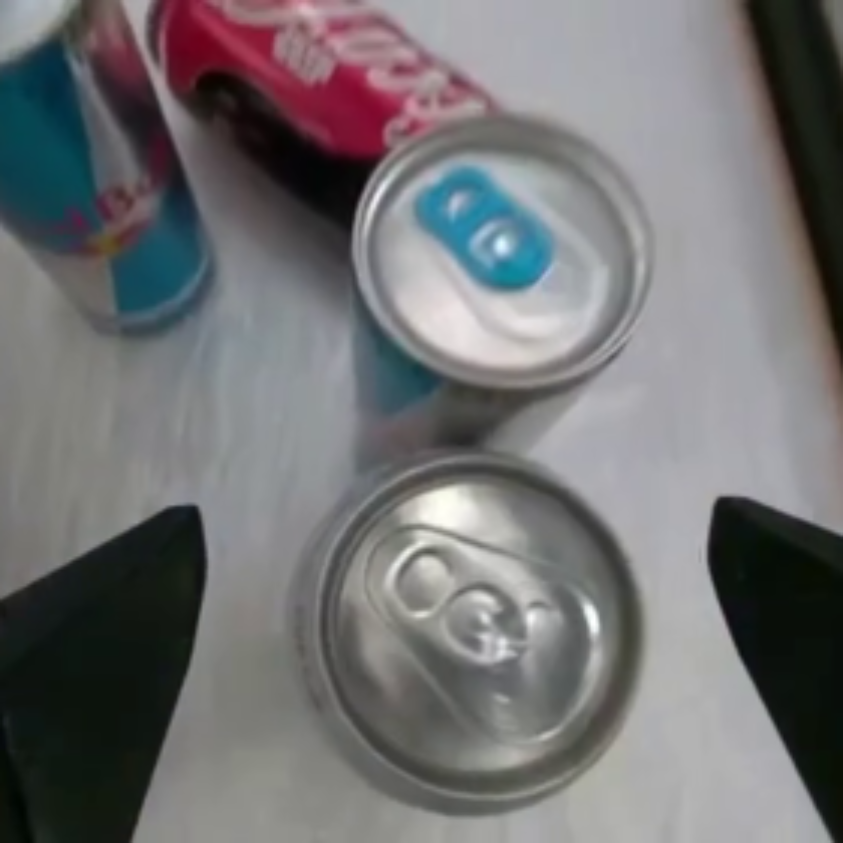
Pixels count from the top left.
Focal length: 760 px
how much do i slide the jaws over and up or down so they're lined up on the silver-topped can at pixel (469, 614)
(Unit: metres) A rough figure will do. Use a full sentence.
To face the silver-topped can at pixel (469, 614) head-on, the hand should translate 0.00 m right and 0.02 m down.

